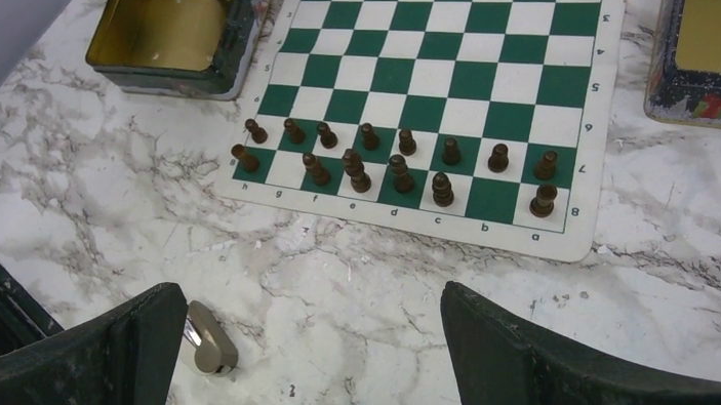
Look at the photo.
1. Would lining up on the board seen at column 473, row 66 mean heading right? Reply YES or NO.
YES.
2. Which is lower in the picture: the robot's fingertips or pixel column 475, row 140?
The robot's fingertips.
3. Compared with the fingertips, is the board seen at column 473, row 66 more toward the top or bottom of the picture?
Top.
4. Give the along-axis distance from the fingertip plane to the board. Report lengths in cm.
29.6 centimeters.
